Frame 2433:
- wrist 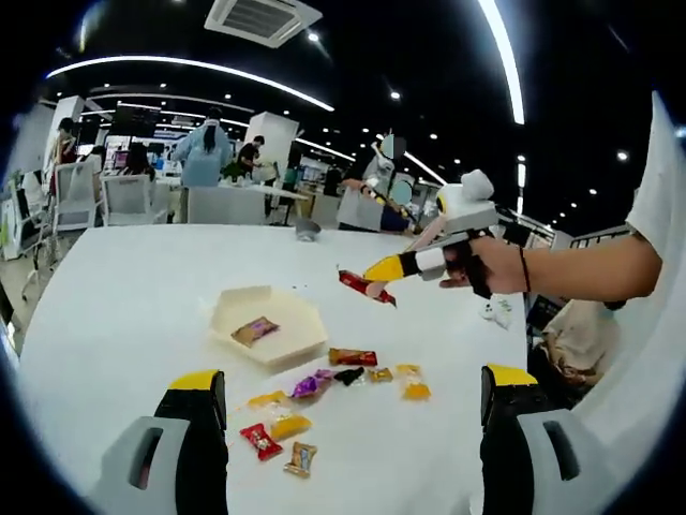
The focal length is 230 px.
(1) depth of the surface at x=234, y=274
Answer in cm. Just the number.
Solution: 39.5
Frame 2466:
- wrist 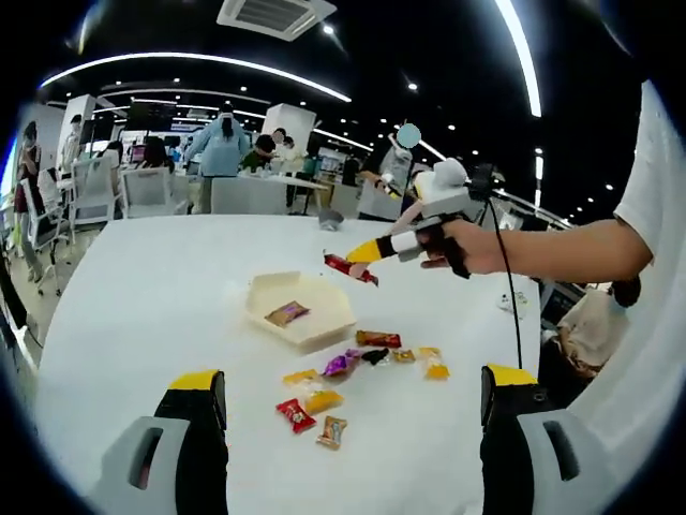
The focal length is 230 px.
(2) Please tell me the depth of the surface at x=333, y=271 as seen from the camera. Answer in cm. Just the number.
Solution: 70.1
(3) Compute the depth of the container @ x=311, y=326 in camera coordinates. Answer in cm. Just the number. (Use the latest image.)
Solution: 39.9
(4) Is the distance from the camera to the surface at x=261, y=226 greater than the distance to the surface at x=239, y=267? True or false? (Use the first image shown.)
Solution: true
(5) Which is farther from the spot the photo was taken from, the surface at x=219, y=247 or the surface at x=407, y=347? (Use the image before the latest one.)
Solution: surface at x=219, y=247
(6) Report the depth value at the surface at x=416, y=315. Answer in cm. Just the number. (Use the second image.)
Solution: 57.2
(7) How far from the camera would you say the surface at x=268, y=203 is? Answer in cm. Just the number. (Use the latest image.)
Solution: 119.3
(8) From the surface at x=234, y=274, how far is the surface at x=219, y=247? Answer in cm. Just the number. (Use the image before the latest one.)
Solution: 12.0
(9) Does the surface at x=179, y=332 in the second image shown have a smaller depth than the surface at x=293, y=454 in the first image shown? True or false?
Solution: false
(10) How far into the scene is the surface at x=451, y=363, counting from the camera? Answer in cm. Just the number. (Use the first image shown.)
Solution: 30.8
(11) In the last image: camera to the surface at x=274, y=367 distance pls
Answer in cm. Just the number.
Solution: 30.0
